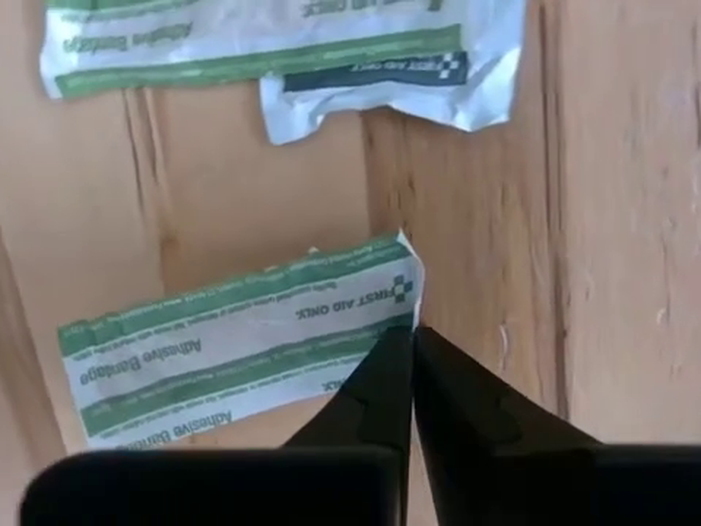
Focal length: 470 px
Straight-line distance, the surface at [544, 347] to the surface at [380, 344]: 3.1 centimeters.
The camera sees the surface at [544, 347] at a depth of 8.7 centimeters.
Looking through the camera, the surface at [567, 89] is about 7.2 centimeters away.
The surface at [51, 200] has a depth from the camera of 9.1 centimeters.
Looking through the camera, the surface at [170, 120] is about 8.3 centimeters away.
